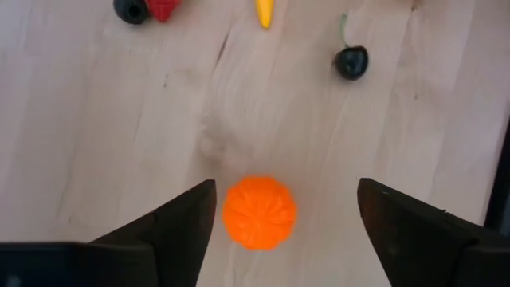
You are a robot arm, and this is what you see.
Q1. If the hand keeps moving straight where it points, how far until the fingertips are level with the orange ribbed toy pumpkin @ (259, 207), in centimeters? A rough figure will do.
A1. ~5 cm

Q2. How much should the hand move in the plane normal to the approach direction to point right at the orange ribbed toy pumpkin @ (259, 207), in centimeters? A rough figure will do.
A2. left: 1 cm, down: 4 cm

